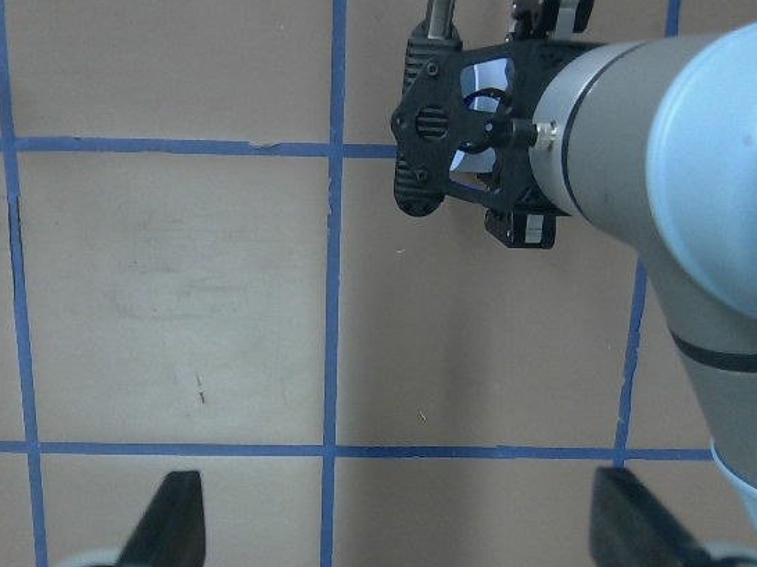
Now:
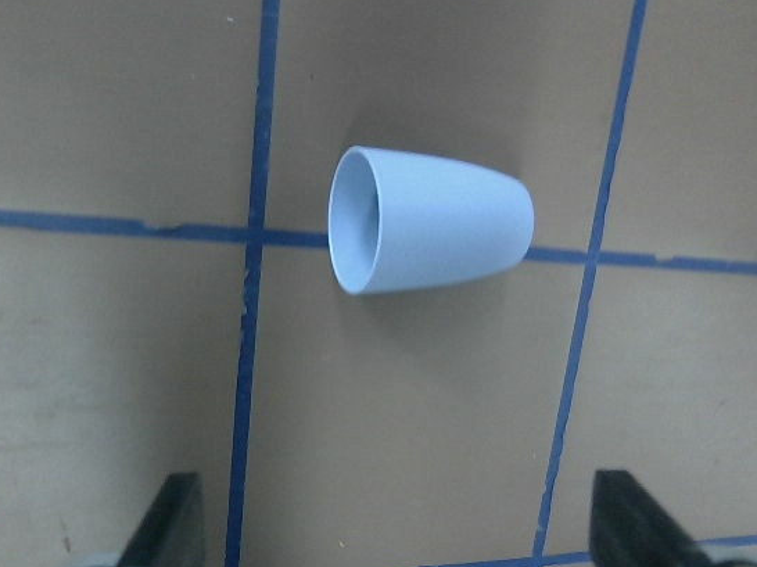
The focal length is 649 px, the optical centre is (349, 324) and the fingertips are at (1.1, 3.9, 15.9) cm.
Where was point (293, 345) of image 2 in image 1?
[372, 240]
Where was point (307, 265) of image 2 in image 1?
[380, 173]
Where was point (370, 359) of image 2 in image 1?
[442, 253]
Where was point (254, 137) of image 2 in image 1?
[332, 71]
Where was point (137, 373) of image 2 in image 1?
[249, 262]
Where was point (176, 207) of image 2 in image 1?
[273, 129]
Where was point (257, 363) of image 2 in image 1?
[342, 256]
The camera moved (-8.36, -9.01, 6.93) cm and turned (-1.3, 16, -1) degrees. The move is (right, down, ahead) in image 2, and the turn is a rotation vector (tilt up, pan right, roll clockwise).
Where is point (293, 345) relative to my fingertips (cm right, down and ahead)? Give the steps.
Same point in image 1: (372, 240)
Lens distortion: small
With the camera's turn undone = (372, 240) rotated by (1.3, -16, 1) degrees = (189, 221)
Disparity in y = 221 - 345 = -124 px
Pixels from centre = 221 - 324 = -103 px
Depth = (focal length * move down - pixels from centre * move ahead) / disparity = (649 * (-9.01) - (-103) * 6.93) / (-124) = (-5847.49 - (-713.79)) / (-124) = -5133.7 / (-124) = 41.4 cm
Right of the camera = (x - centre x) * depth / focal length = (293 - 349) * 41.4 / 649 = -3.6 cm
Down from the camera = (y - centre y) * depth / focal length = (345 - 324) * 41.4 / 649 = 1.3 cm
Offset = (right, down, depth) - fingertips = (-3.6, 1.3, 41.4) - (1.1, 3.9, 15.9) = (-4.7, -2.6, 25.5) cm
Between the fingers? no
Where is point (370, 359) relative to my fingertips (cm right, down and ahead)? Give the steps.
Same point in image 1: (442, 253)
Lens distortion: small
With the camera's turn undone = (442, 253) rotated by (1.3, -16, 1) degrees = (261, 238)
Disparity in y = 238 - 359 = -121 px
Pixels from centre = 238 - 324 = -86 px
Depth = (focal length * move down - pixels from centre * move ahead) / disparity = (649 * (-9.01) - (-86) * 6.93) / (-121) = (-5847.49 - (-595.98)) / (-121) = -5251.51 / (-121) = 43.4 cm
Right of the camera = (x - centre x) * depth / focal length = (370 - 349) * 43.4 / 649 = 1.4 cm
Down from the camera = (y - centre y) * depth / focal length = (359 - 324) * 43.4 / 649 = 2.3 cm
Offset = (right, down, depth) - fingertips = (1.4, 2.3, 43.4) - (1.1, 3.9, 15.9) = (0.3, -1.6, 27.5) cm
Between the fingers? no
